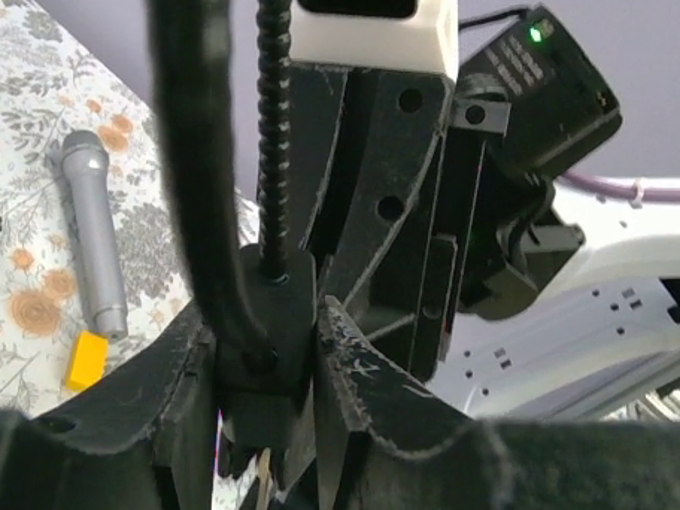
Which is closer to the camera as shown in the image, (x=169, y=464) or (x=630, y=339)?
(x=169, y=464)

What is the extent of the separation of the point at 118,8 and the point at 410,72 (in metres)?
0.737

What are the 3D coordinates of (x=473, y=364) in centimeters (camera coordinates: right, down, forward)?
(10.6, 8.8, 53.7)

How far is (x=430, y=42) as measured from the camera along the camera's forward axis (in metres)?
0.207

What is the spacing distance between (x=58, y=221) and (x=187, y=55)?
0.597 metres

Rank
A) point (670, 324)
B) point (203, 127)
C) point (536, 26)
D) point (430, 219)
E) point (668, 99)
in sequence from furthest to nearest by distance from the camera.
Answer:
point (668, 99), point (670, 324), point (536, 26), point (430, 219), point (203, 127)

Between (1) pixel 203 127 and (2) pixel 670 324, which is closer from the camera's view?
(1) pixel 203 127

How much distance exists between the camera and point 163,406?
8.2 centimetres

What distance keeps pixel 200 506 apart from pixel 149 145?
0.720 m

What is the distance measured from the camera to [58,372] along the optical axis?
496 mm

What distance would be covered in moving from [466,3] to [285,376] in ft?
2.222

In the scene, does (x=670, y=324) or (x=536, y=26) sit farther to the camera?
(x=670, y=324)

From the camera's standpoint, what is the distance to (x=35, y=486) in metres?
0.041

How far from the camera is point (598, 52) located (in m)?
0.697

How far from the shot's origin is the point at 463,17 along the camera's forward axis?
71.5cm

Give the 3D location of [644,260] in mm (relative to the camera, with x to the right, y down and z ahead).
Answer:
(179, 2, 399)

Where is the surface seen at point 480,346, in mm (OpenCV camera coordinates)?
(112, 74, 539)

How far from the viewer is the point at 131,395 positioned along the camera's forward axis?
8.4cm

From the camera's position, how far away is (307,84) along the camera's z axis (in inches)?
7.70

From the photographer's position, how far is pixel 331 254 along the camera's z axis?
0.187 metres

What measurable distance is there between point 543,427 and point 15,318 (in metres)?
0.538

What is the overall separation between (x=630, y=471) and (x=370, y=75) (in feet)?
0.578

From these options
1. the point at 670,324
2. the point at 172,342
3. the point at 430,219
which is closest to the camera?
the point at 172,342
